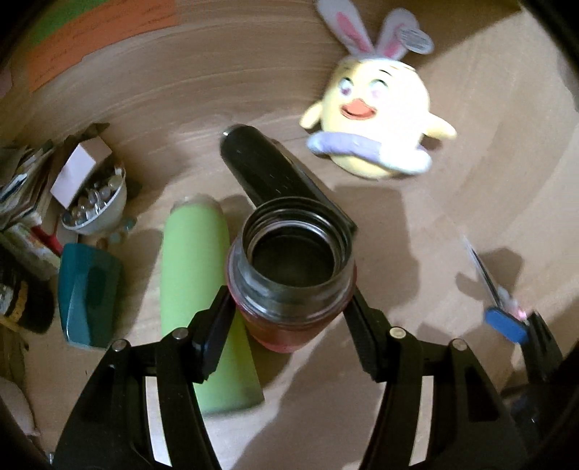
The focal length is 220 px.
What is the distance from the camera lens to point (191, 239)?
0.518ft

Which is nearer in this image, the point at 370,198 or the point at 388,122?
the point at 388,122

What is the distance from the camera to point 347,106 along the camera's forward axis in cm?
23.5

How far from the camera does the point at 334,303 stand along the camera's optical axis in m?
0.083

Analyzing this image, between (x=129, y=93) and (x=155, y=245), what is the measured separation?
0.634 feet

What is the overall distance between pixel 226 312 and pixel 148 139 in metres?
0.270

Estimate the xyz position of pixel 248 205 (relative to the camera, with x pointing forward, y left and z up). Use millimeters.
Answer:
(264, 49, 35)

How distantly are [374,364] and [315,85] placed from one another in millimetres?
360

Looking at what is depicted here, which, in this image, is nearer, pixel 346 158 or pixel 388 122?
pixel 388 122

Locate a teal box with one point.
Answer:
(87, 293)

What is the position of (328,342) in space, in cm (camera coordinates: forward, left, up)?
(17.7, -3.4, -9.6)

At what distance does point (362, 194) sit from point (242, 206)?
0.529 feet

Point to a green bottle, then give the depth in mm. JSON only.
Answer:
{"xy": [203, 300], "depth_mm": 129}

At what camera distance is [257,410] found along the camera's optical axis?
13.6 centimetres

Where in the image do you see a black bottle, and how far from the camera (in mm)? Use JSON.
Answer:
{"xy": [268, 174], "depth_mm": 212}

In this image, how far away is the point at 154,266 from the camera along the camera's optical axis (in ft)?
0.667

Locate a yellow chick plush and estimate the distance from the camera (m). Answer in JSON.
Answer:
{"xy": [376, 123], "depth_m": 0.221}

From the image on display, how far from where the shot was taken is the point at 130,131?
0.212m

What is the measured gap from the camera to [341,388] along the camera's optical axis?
15.2 centimetres

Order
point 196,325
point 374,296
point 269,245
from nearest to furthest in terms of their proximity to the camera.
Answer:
point 196,325, point 269,245, point 374,296

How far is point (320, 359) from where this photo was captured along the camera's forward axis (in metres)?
0.168
